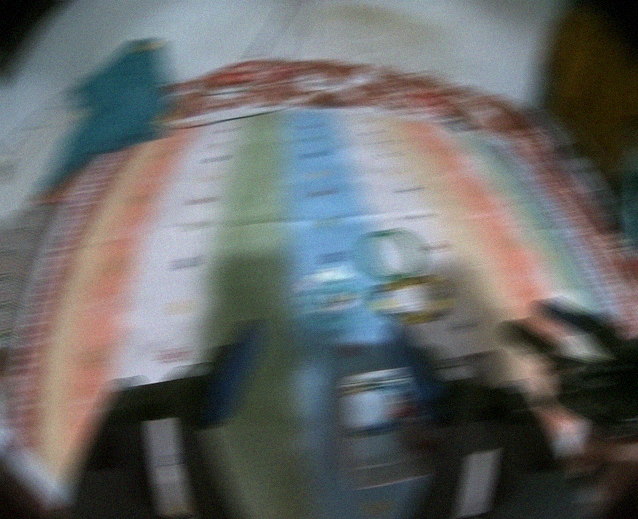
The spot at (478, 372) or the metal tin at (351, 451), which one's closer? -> The metal tin at (351, 451)
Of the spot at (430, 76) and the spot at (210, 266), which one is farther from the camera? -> The spot at (430, 76)
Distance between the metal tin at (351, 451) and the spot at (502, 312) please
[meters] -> 0.273 m
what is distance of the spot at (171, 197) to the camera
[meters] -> 0.338 m
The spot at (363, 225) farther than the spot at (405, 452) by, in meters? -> 0.157 m
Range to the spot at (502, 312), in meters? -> 0.267 m
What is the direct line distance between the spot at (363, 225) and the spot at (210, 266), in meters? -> 0.208 m
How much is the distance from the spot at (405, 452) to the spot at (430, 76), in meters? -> 1.135 m
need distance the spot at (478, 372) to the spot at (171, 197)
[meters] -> 0.477 m
